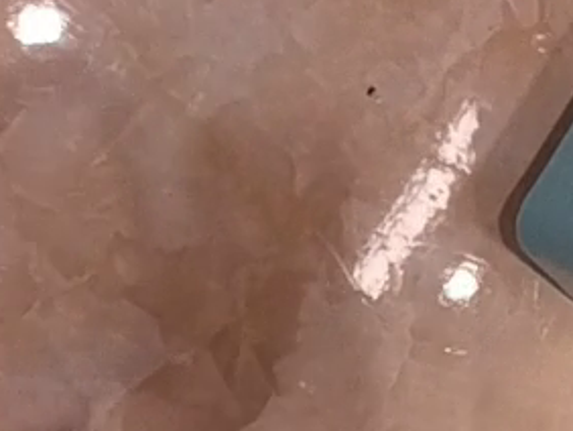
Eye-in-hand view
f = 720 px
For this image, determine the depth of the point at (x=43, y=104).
14.8 centimetres

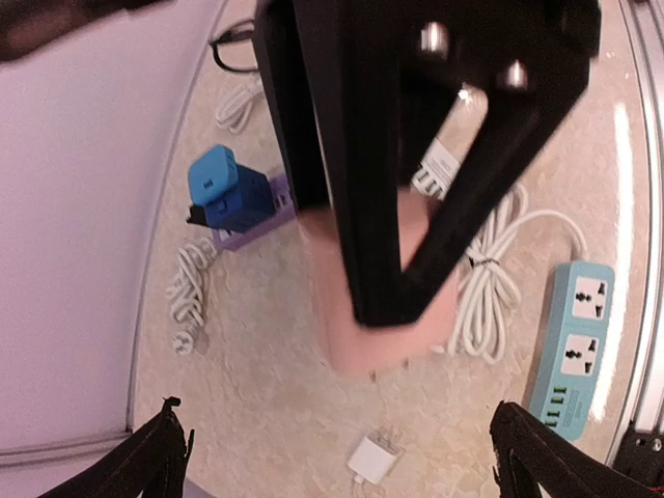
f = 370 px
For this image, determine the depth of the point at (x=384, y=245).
6.9 centimetres

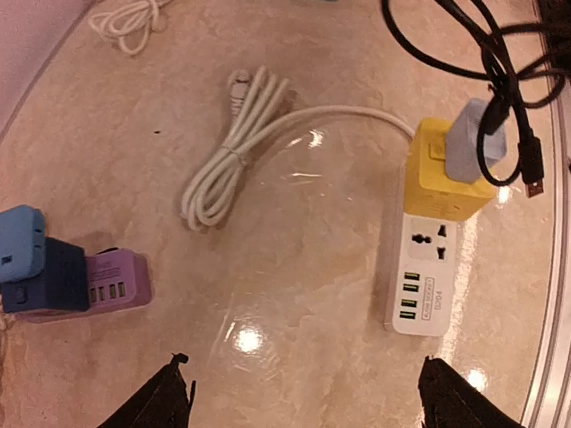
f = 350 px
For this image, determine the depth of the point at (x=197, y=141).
35.5 centimetres

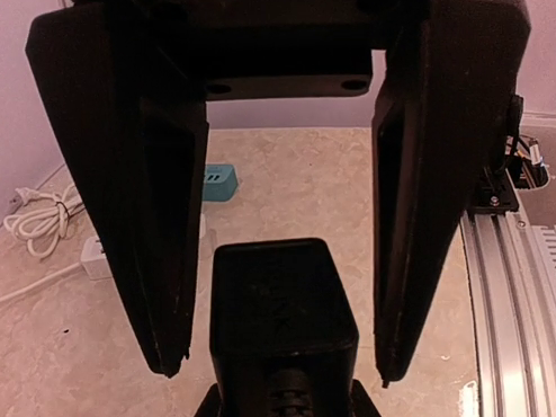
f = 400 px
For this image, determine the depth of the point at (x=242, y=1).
6.3 centimetres

